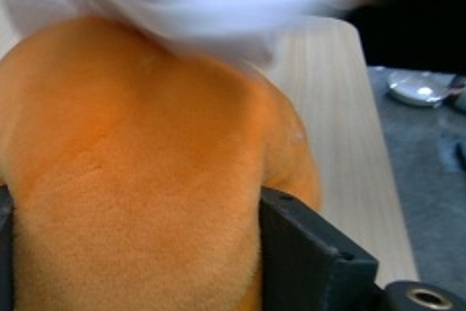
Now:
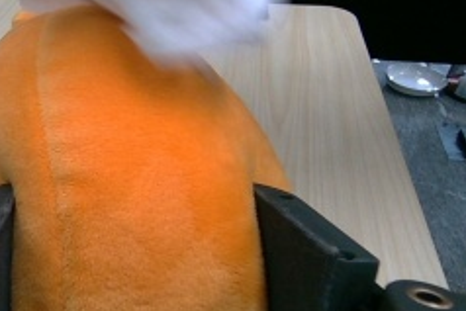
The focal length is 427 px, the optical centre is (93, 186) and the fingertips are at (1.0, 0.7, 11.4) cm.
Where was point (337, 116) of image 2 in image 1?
[328, 137]
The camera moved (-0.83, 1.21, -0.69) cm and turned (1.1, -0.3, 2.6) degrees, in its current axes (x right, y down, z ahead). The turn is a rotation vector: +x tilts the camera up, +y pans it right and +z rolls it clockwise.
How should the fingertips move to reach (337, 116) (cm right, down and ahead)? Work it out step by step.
In image 1: (328, 137)
Lens distortion: small
With the camera's turn undone = (328, 137) rotated by (-1.1, 0.3, -2.6) degrees = (328, 134)
Shift in y = 134 - 116 = 18 px
Pixels from centre = 134 - 186 = -52 px
Depth = (focal length × move down - pixels from centre × move ahead) / shift = (427 × 1.21 - (-52) × (-0.69)) / 18 = (516.67 - 35.88) / 18 = 480.79 / 18 = 26.7 cm
Right of the camera = (x - centre x) × depth / focal length = (337 - 93) × 26.7 / 427 = 15.3 cm
Down from the camera = (y - centre y) × depth / focal length = (116 - 186) × 26.7 / 427 = -4.4 cm
From the fingertips = (right, down, depth) - fingertips = (15.3, -4.4, 26.7) - (1.0, 0.7, 11.4) = (14.3, -5.1, 15.3) cm
Is that point where the fingertips would close? no
